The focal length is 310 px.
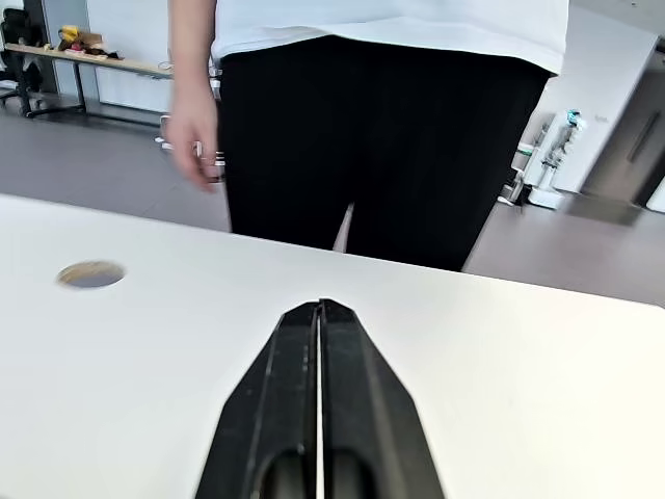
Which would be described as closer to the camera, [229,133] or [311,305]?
[311,305]

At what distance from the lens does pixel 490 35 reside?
298mm

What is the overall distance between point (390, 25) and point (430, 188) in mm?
173

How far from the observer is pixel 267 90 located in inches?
13.76

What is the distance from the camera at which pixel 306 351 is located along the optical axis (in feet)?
0.227

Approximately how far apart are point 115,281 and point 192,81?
0.857ft

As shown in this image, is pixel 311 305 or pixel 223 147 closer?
pixel 311 305

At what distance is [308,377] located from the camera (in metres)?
0.063

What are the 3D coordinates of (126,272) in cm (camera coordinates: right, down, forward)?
(-17.8, 0.2, 27.5)

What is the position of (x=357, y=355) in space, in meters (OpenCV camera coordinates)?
(0.006, 0.018, 0.066)

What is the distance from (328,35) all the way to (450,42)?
0.117 m

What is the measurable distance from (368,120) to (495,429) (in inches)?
12.70

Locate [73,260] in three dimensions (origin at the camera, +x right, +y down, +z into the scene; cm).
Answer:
(-22.9, -0.9, 27.9)

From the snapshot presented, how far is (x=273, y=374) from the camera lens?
0.208ft

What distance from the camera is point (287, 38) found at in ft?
1.022

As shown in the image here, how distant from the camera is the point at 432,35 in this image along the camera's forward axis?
29.3 cm

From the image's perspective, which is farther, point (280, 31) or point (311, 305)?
point (280, 31)

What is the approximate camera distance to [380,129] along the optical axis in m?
0.363

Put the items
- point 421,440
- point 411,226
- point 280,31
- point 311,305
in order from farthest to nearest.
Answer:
point 411,226, point 280,31, point 311,305, point 421,440

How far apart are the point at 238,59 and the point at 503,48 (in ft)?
0.890

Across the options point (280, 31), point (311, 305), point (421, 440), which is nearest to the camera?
point (421, 440)

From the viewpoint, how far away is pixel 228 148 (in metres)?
0.406

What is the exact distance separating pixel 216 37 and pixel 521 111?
0.347 meters
